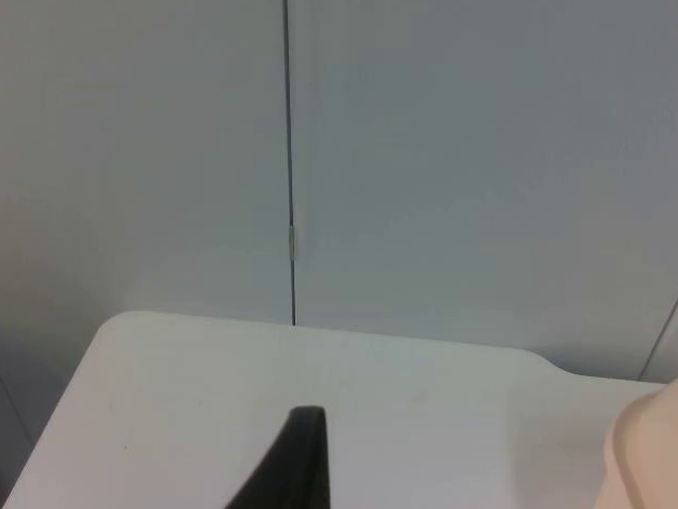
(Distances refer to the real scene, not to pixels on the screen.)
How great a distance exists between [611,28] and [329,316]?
1.324ft

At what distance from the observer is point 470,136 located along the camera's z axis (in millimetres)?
575

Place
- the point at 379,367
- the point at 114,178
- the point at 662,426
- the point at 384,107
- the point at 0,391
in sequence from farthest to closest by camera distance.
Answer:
the point at 0,391
the point at 379,367
the point at 114,178
the point at 384,107
the point at 662,426

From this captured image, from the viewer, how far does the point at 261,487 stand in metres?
0.114

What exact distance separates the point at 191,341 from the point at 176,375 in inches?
2.03

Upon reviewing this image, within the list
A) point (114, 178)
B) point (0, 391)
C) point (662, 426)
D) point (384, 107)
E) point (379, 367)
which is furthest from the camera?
point (0, 391)

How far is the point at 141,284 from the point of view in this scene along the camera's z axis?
29.21 inches

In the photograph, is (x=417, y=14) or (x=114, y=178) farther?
(x=114, y=178)

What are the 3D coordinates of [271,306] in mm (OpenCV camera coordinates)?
(-77, 59, 744)

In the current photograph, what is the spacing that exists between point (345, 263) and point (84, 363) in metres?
0.298

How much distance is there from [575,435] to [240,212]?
15.84 inches

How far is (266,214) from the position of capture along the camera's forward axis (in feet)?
2.150

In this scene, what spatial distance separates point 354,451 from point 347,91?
0.336 m

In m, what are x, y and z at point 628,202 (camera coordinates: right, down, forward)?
(0.263, -0.047, 0.603)

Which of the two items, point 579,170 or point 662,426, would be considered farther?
point 579,170

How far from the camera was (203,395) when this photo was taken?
682mm

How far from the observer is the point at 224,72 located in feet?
1.832

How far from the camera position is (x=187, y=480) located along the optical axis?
60.4 cm

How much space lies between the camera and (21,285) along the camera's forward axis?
763 millimetres

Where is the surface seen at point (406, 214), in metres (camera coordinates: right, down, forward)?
(0.066, -0.039, 0.637)

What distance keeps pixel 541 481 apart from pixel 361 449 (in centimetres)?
17.1

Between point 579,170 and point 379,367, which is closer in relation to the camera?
point 579,170

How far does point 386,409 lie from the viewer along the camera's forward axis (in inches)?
26.70
